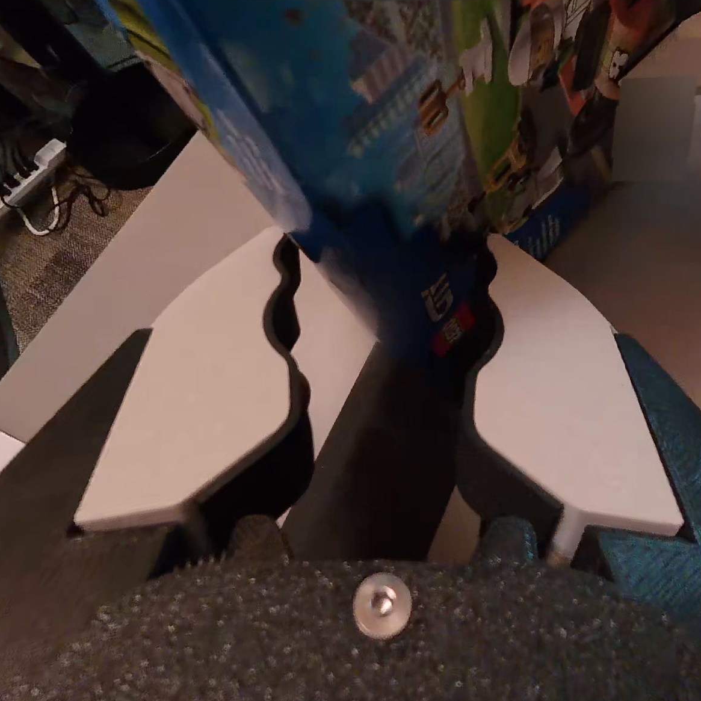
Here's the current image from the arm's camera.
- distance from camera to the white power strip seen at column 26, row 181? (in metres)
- about 1.226 m
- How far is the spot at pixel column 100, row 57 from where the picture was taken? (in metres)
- about 1.451 m
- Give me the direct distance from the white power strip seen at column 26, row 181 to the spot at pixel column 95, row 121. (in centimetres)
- about 22.2 cm
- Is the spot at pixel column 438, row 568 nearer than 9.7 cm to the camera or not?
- yep
